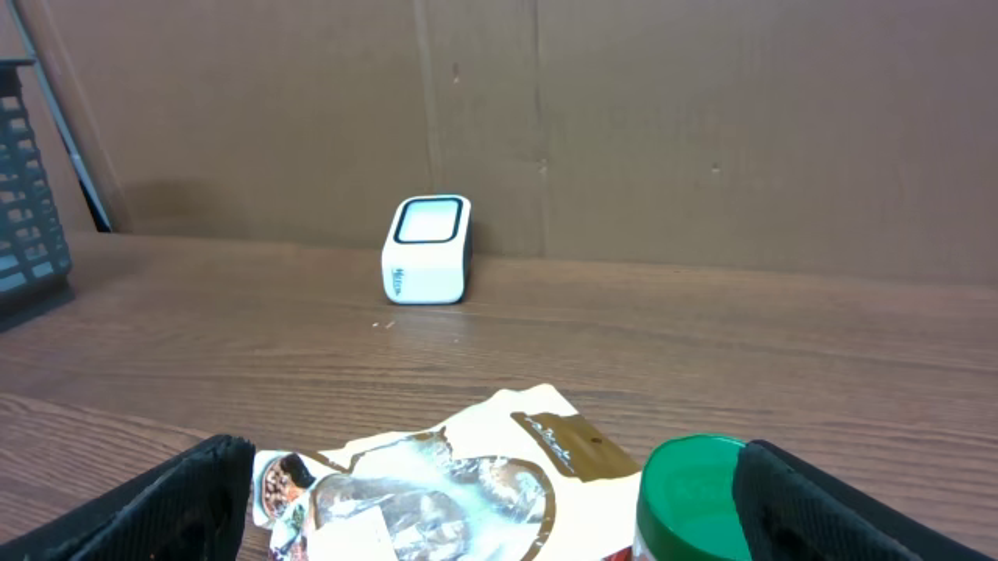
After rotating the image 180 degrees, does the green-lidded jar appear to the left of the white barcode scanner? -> yes
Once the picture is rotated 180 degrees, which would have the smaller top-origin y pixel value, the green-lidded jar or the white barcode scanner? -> the green-lidded jar
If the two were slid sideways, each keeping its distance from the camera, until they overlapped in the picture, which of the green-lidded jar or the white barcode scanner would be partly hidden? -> the white barcode scanner
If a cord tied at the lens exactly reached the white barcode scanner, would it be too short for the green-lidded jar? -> no
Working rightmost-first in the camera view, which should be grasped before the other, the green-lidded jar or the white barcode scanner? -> the green-lidded jar
